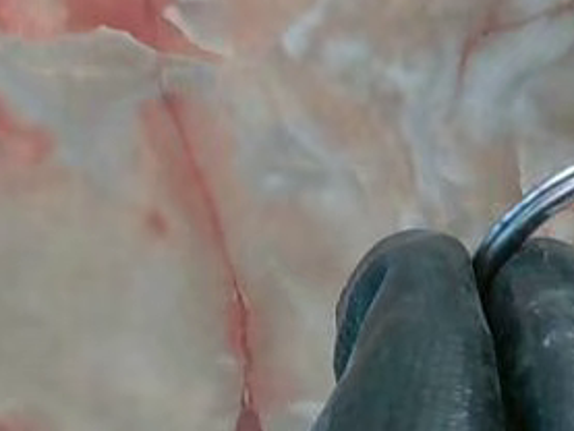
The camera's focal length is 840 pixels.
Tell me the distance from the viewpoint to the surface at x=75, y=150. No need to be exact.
37 centimetres

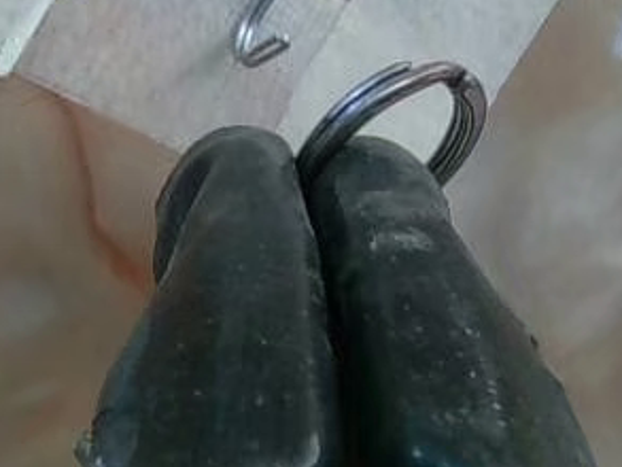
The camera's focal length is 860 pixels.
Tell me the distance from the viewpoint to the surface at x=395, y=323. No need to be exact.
6 centimetres

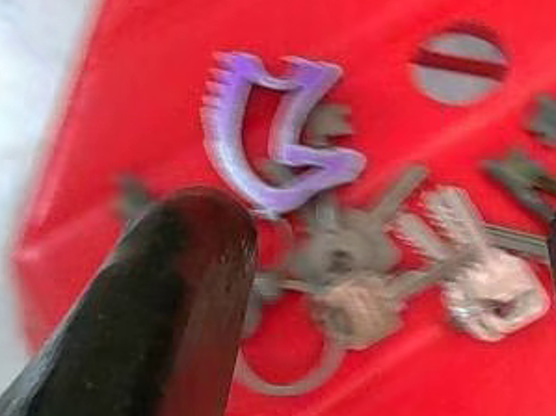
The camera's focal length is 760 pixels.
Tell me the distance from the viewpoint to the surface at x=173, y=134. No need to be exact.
26 centimetres

